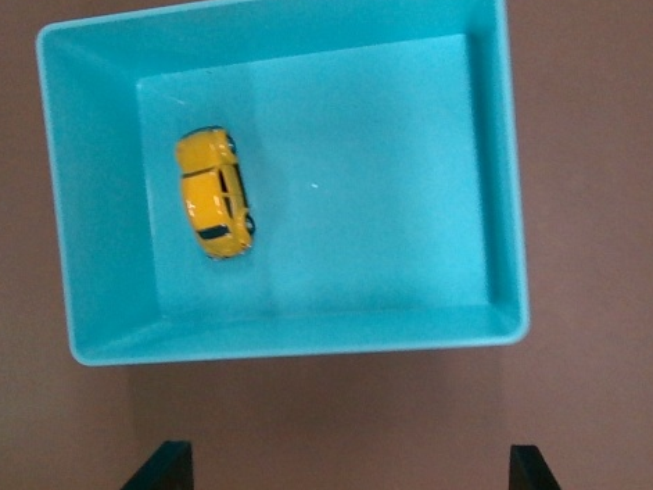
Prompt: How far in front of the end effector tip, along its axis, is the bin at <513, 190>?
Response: roughly 7.4 in

